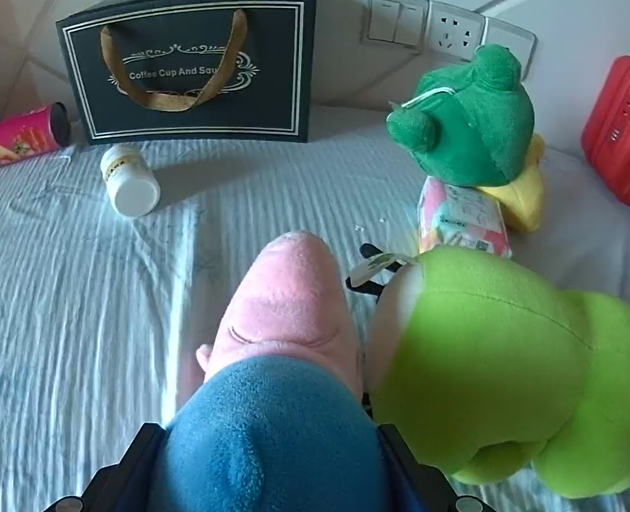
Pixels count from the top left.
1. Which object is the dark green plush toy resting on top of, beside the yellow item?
The dark green plush toy is resting on a colourful, patterned packet.
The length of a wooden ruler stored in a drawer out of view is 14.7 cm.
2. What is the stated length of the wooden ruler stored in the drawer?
The stated length of the wooden ruler is 14.7 cm.
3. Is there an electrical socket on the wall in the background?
Yes, there is an electrical socket on the wall.
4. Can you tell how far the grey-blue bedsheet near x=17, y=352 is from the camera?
22.4 cm
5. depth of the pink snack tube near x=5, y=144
36.5 cm
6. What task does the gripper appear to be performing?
Grasping a pink and blue plush toy
